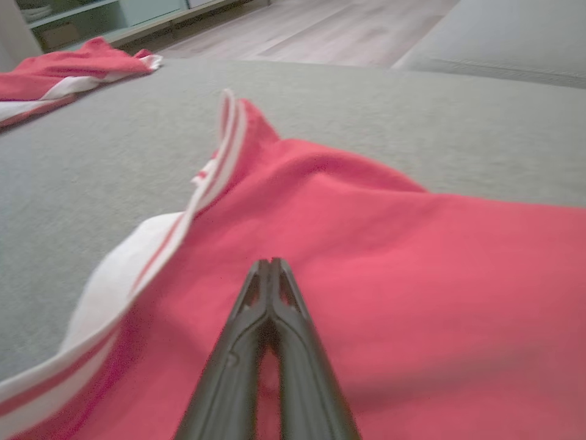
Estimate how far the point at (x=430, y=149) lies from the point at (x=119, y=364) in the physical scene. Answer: about 0.18 metres
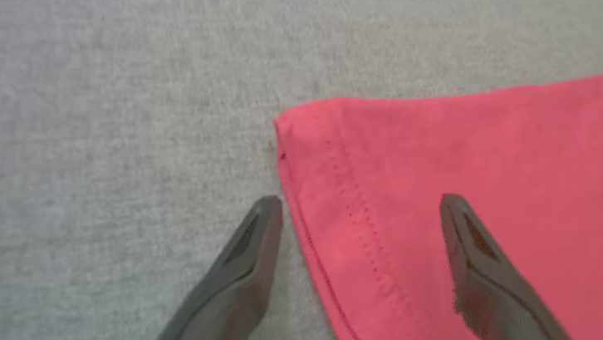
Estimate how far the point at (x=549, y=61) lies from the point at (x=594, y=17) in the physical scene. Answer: about 0.08 metres
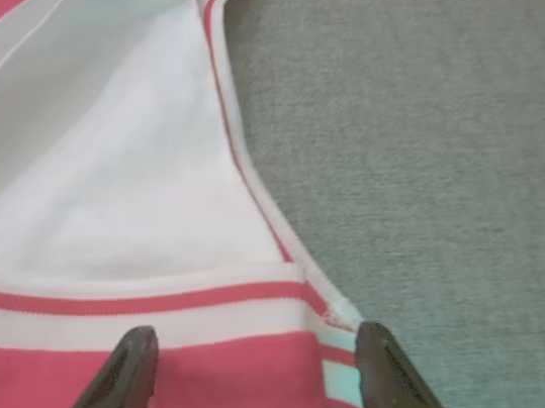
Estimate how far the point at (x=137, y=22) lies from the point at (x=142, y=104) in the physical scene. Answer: about 0.03 metres
